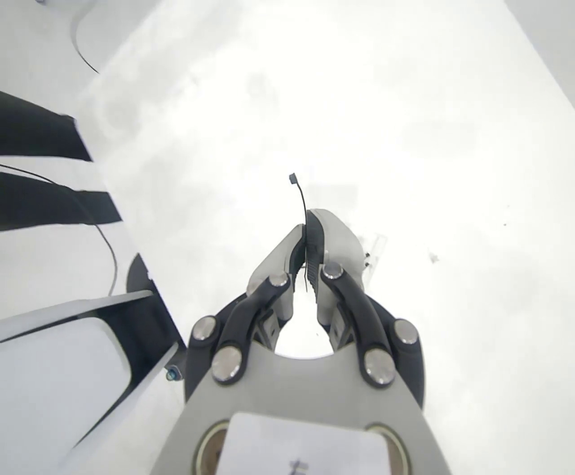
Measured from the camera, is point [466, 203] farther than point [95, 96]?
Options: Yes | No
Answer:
No
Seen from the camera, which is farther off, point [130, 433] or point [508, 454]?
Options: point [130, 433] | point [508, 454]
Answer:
point [130, 433]
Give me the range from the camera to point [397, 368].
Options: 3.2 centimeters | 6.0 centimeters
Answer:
6.0 centimeters
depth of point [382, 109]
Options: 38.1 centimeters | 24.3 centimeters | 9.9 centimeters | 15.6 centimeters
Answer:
24.3 centimeters
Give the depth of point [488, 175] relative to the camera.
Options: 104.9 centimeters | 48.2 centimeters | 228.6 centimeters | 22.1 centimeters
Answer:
22.1 centimeters
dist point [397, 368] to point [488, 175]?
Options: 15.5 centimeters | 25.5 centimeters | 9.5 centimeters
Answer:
25.5 centimeters
